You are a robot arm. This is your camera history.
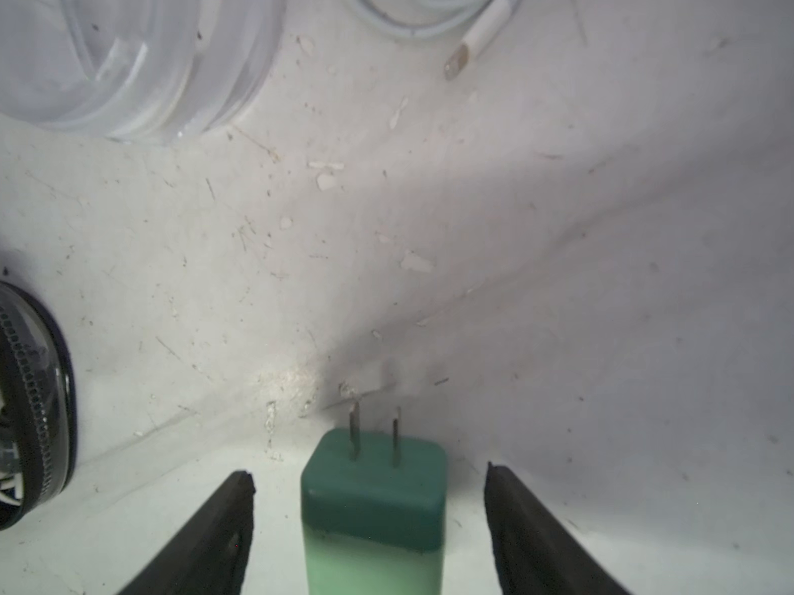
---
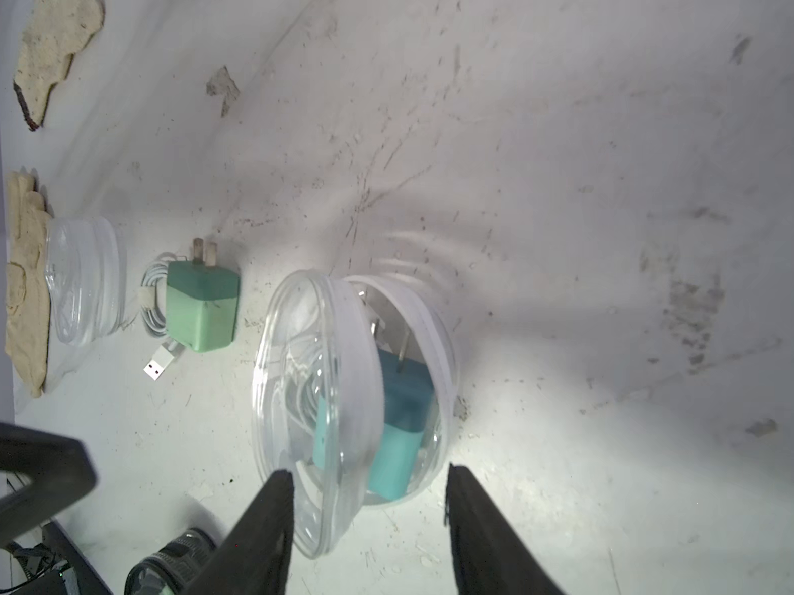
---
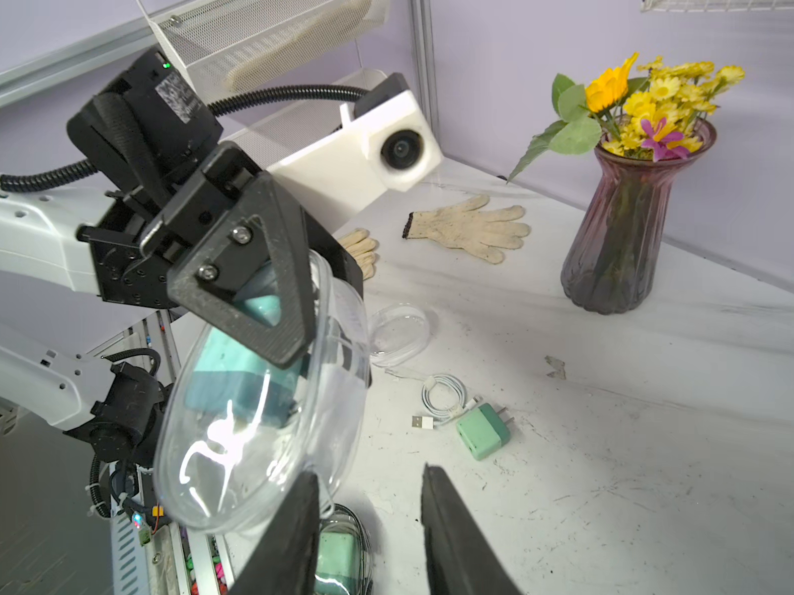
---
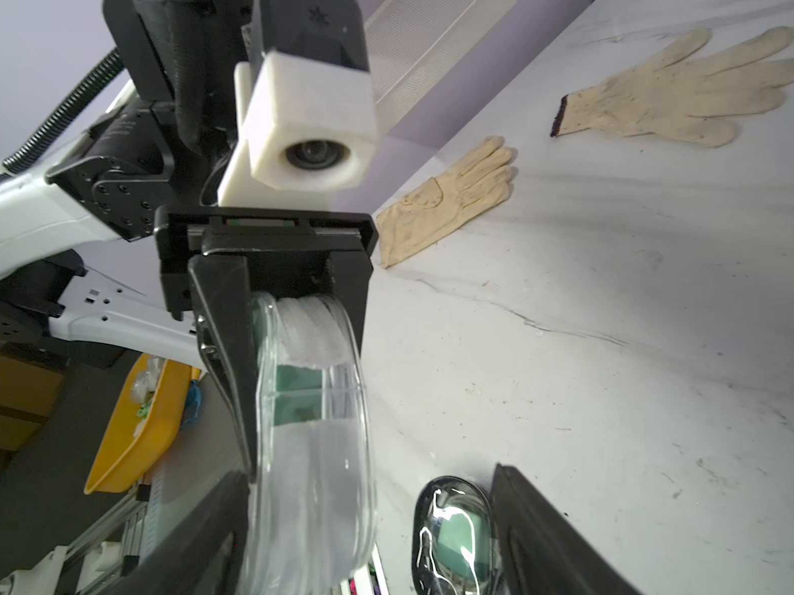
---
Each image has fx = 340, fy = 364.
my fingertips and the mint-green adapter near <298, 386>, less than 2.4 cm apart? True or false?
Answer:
False.
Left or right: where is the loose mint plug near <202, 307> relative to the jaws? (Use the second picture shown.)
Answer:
left
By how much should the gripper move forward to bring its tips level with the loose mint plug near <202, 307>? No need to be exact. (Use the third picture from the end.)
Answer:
Roughly 11 cm.
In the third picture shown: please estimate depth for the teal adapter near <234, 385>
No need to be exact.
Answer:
Estimated at 12 cm.
